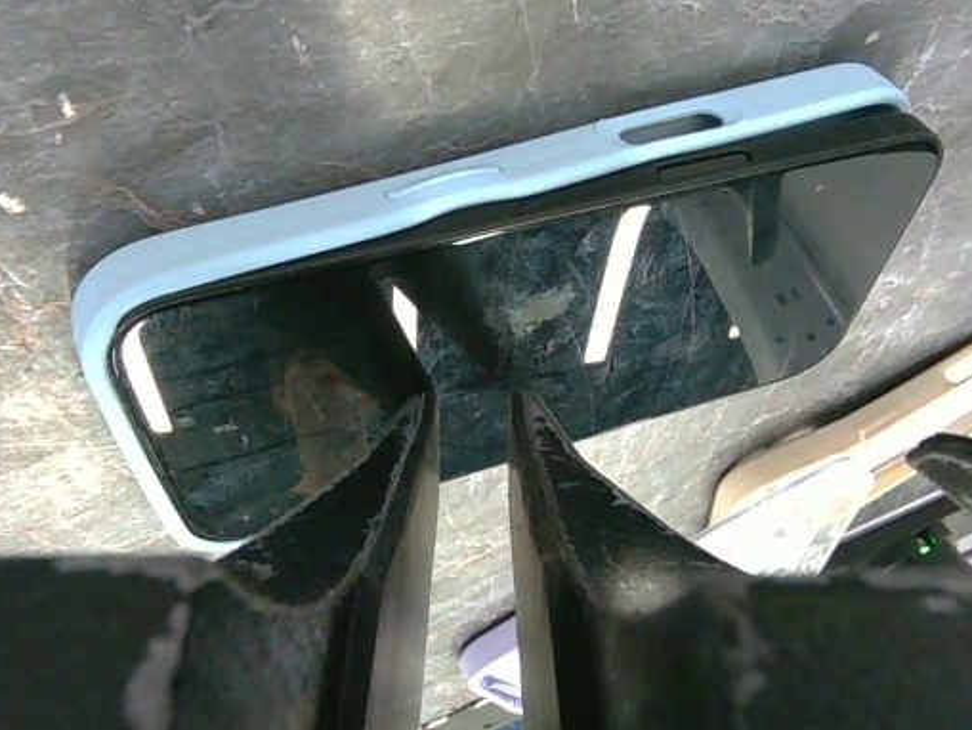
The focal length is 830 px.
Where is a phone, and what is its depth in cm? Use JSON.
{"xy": [627, 264], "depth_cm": 13.9}
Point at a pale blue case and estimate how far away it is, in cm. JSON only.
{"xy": [195, 255], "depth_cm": 11.4}
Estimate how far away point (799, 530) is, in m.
0.31
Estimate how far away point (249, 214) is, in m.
0.12
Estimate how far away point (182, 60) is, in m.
0.10
